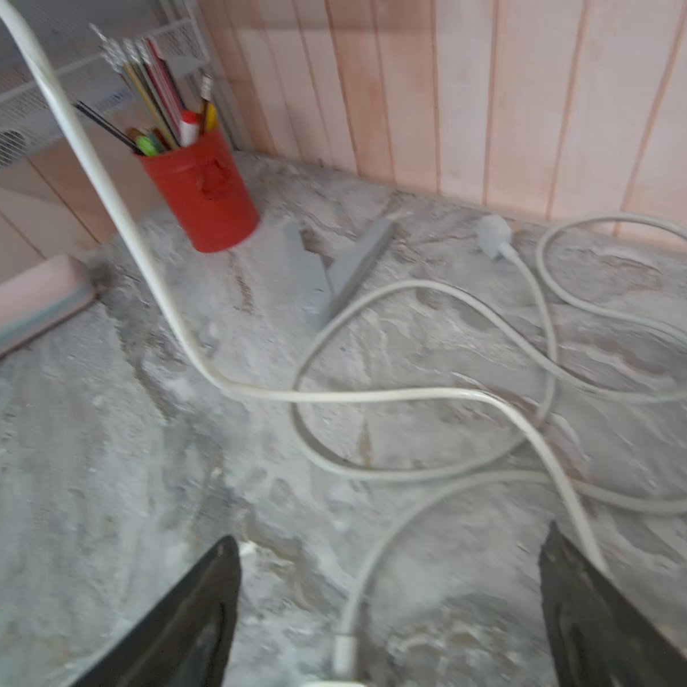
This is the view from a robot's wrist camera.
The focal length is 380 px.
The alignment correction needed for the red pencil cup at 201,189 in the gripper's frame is 8.4 in left and 1.5 in up.
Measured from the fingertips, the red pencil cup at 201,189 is 17.0 in away.
